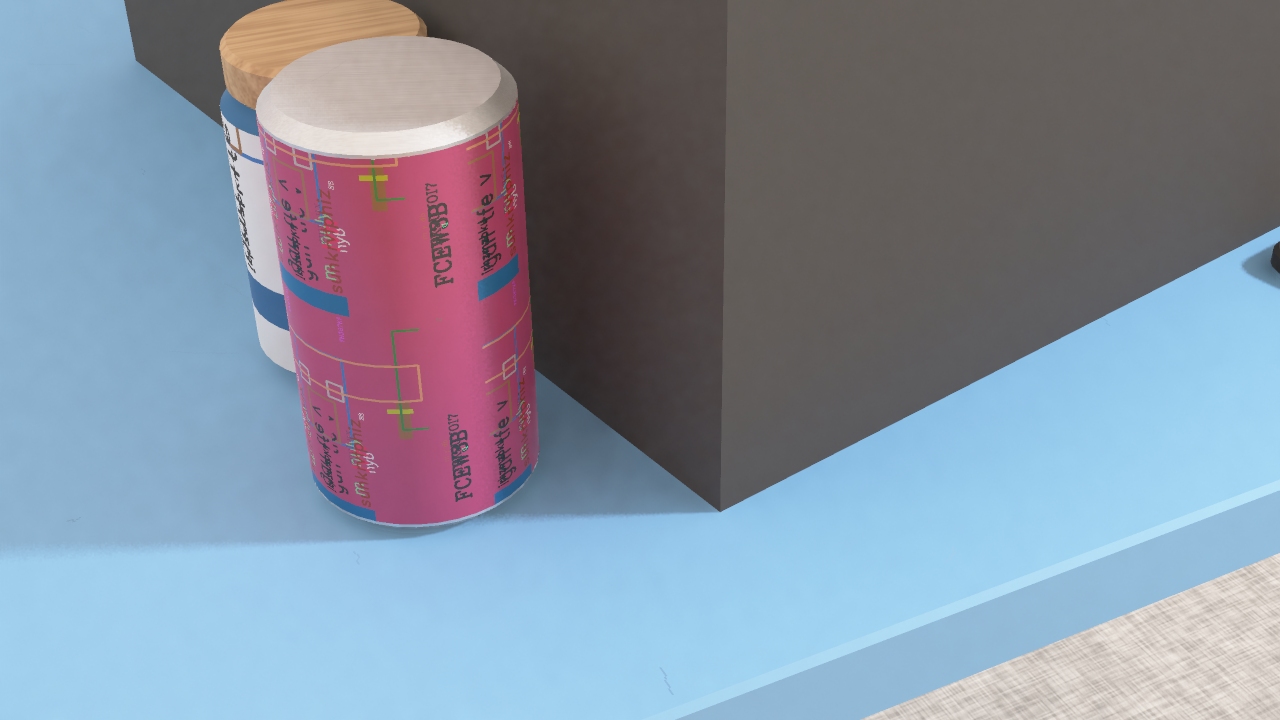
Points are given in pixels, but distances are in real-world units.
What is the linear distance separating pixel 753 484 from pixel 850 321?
0.054 metres

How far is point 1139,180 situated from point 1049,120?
0.060m

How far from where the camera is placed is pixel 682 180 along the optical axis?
1.420 ft

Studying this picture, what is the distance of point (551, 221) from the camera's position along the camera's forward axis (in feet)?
1.624

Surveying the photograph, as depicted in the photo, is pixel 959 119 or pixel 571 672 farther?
pixel 959 119

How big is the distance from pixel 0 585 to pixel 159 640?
53 mm

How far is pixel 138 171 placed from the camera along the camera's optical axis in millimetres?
654

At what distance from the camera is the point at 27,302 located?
57.5cm

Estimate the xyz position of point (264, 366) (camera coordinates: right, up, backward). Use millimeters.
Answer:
(-120, -2, -541)

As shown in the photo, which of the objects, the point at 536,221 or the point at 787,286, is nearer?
the point at 787,286

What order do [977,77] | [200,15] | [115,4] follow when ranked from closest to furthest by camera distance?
[977,77]
[200,15]
[115,4]

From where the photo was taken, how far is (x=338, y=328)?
1.423 ft

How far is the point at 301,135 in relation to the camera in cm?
40.8

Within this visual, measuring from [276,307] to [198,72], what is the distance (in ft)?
0.683

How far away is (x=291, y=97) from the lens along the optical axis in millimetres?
421

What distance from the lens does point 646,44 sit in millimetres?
424

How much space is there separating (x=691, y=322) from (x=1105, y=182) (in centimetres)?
15.4

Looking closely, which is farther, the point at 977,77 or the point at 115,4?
the point at 115,4

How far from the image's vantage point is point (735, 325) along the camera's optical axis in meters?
0.444

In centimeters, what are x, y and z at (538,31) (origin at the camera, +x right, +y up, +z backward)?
(-2.8, 9.0, -46.3)

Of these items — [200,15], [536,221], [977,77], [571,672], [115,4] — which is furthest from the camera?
[115,4]

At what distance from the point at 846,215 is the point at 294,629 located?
0.181 meters

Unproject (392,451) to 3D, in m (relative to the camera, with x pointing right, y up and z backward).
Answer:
(-0.066, -0.024, -0.452)
